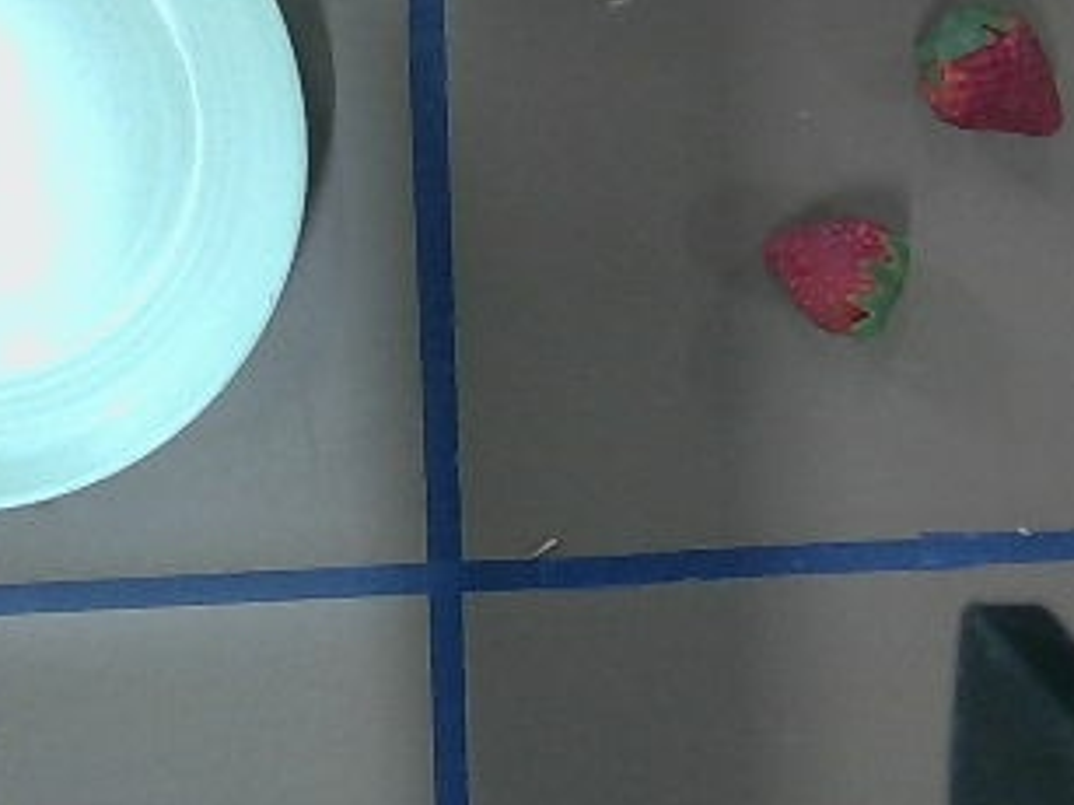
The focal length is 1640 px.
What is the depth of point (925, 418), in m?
0.462
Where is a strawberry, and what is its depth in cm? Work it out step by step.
Position in the image: (988, 75)
Edge pixels: (990, 8), (990, 127)
Apparent size = 127 - 8 = 119 px
Physical size: about 3.0 cm
Distance from the camera = focal length * physical size / apparent size = 1640 * 3.0 / 119 = 41.3 cm
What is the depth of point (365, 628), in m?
0.480
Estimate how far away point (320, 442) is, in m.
0.464
